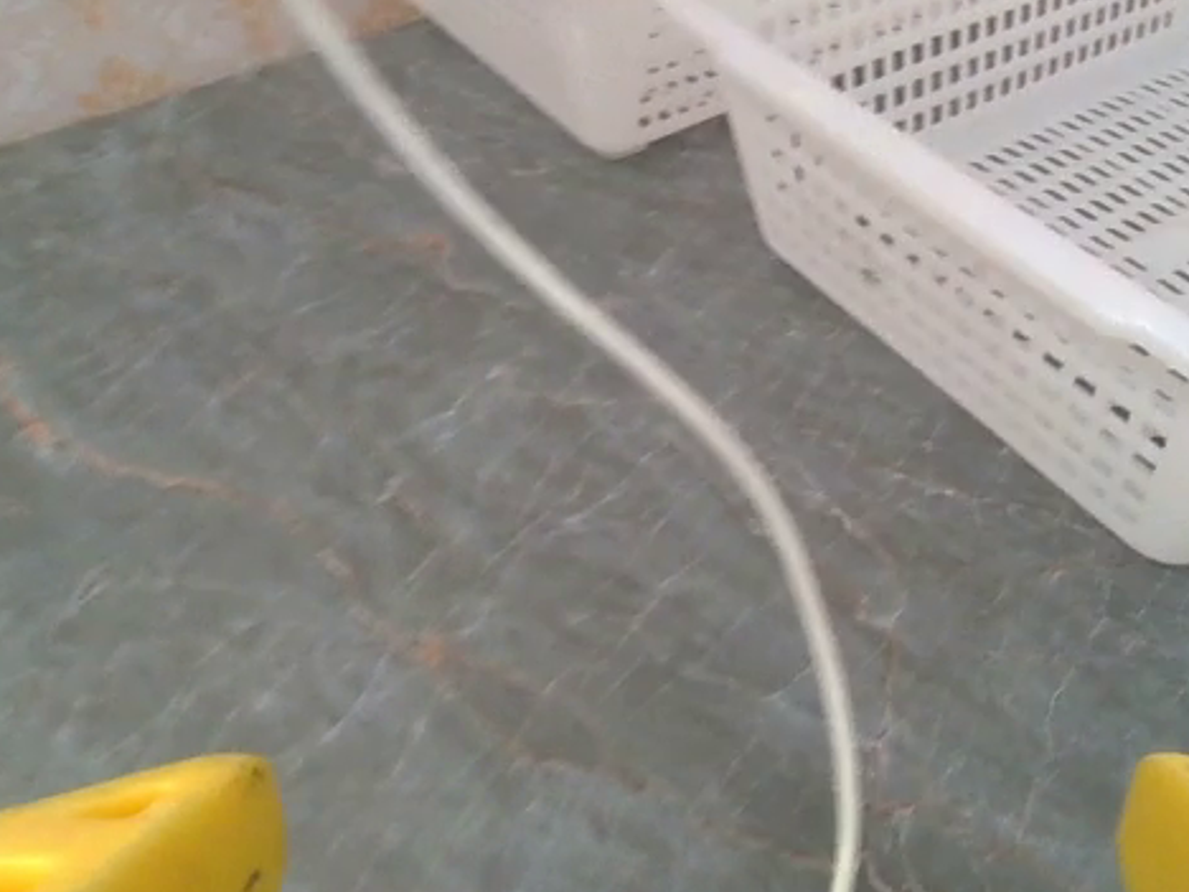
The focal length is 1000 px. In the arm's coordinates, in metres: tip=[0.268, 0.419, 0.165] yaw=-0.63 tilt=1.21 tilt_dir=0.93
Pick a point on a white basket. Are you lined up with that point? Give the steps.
White basket: at (1121, 113)
Spot straight below the gripper: below the picture
Offset right in the picture ≈ 0.192 m
Offset up in the picture ≈ 0.370 m
Picture right, in the arm's axes = (cos(yaw), sin(yaw)) = (cos(-0.63), sin(-0.63)) = (0.808, -0.589)
Picture up, in the arm's axes = (-sin(yaw), cos(yaw)) = (0.589, 0.808)
Move = offset right · picture right + offset up · picture up = 0.192 · (0.808, -0.589) + 0.370 · (0.589, 0.808) = (0.373, 0.186) m
Goal = tip + move = (0.268, 0.419) + (0.373, 0.186) = (0.641, 0.605) m
Distance to move = √(0.373² + 0.186²) = 0.417 m
Lined up (within 0.02 m)? 0.417 ≥ 0.02, so no
